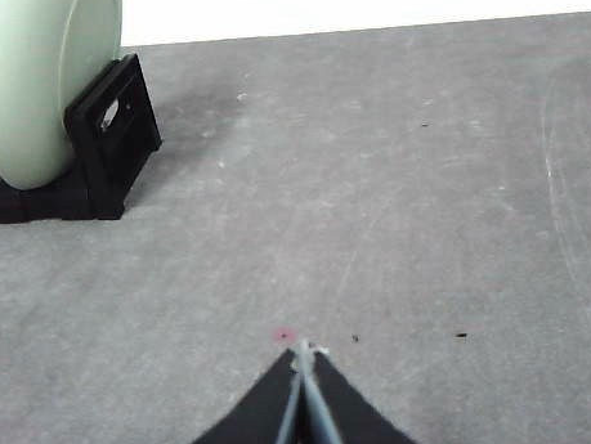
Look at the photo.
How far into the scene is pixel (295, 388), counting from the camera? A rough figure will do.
Maybe 10cm.
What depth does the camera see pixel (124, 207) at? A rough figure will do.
It's 42cm away.
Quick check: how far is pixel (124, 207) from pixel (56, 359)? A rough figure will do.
Approximately 14cm.
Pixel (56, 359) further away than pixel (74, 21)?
no
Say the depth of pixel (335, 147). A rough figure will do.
Roughly 46cm from the viewpoint.
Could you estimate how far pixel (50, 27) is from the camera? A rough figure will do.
Approximately 34cm.
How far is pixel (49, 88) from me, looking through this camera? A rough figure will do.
Looks like 35cm.
